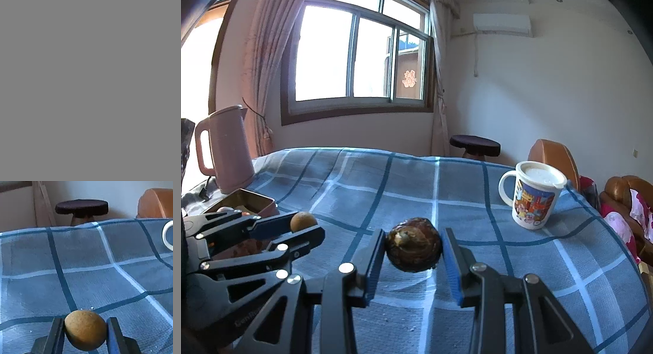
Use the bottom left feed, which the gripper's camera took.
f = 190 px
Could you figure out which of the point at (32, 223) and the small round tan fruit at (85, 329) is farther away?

Probably the point at (32, 223).

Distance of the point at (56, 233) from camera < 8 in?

No.

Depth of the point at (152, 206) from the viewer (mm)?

Its depth is about 1371 mm.

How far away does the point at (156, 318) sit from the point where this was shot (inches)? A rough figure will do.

8 in from the camera.

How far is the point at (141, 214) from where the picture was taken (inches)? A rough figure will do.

I'd estimate 73 in.

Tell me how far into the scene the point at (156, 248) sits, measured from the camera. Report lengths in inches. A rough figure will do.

Estimated at 15 in.

